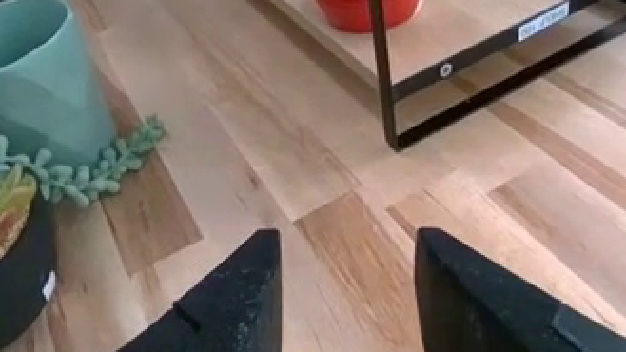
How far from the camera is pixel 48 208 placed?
0.991 ft

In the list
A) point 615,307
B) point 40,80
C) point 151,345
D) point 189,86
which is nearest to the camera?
point 151,345

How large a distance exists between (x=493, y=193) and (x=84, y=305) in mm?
215

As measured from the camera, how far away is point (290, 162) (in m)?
0.361

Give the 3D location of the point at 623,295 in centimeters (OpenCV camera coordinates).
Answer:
(13.0, 5.0, 26.5)

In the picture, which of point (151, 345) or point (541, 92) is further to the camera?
point (541, 92)

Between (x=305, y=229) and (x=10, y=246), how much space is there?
0.140 meters

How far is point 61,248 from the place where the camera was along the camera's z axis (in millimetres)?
342

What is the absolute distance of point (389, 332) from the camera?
27.2 centimetres

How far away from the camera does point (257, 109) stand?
40.3 cm

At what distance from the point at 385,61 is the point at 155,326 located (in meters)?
0.259

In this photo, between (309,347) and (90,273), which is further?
(90,273)

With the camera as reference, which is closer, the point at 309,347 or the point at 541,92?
the point at 309,347

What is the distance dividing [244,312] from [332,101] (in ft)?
1.080

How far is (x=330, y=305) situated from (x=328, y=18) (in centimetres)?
17.3

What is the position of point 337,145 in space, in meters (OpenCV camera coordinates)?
(0.014, -0.018, 0.364)

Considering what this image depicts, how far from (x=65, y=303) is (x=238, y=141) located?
0.448ft

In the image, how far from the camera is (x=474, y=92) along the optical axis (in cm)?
37.5

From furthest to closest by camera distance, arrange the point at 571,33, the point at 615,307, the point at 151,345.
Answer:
the point at 571,33 > the point at 615,307 > the point at 151,345

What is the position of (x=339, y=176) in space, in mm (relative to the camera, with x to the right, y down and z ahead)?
(15, 0, 346)

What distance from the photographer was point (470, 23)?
0.349 meters

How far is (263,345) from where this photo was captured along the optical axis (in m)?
0.076

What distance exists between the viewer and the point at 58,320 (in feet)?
1.006
